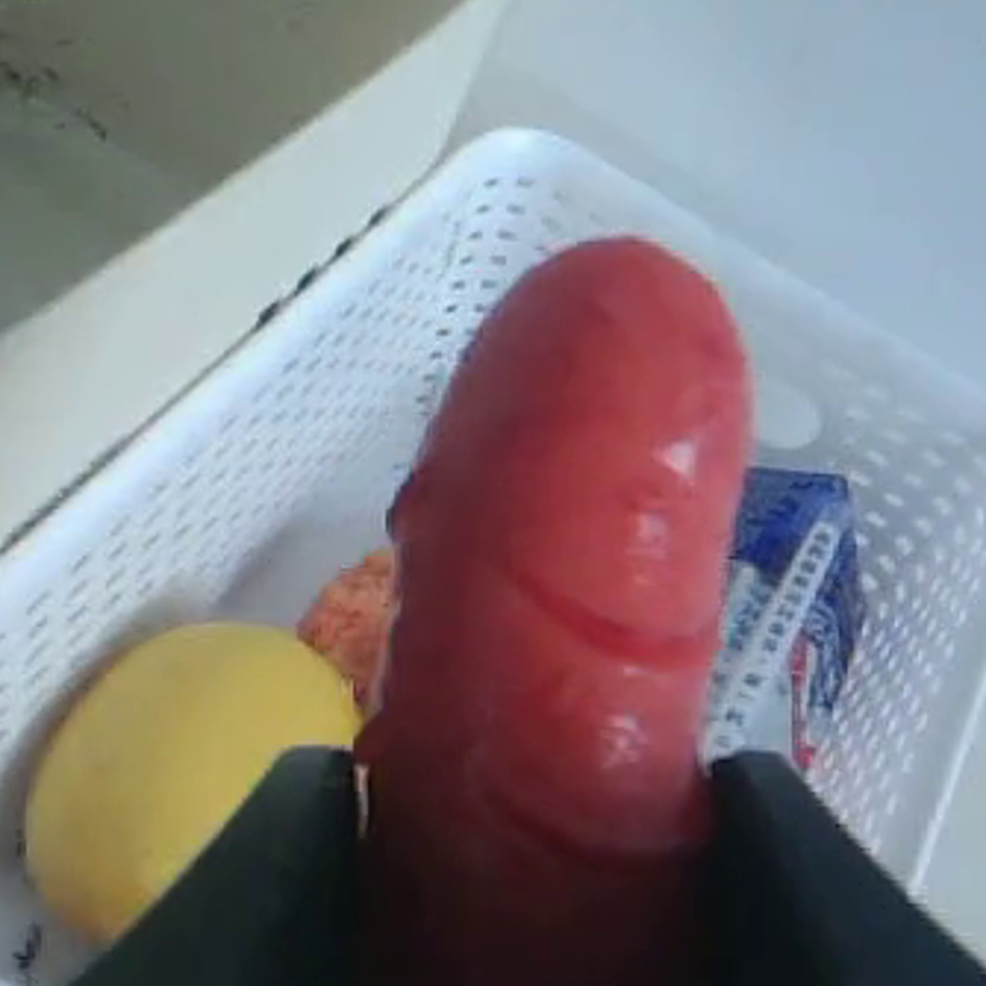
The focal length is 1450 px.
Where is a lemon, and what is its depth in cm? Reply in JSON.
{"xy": [178, 763], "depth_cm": 24.4}
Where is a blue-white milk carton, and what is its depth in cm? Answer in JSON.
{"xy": [799, 575], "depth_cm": 30.4}
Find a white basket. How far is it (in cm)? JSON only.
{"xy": [972, 487], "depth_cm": 31.7}
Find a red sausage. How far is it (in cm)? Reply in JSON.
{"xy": [572, 654], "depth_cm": 10.0}
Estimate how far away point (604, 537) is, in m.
0.103
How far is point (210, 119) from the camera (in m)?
0.386
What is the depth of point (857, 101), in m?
0.305
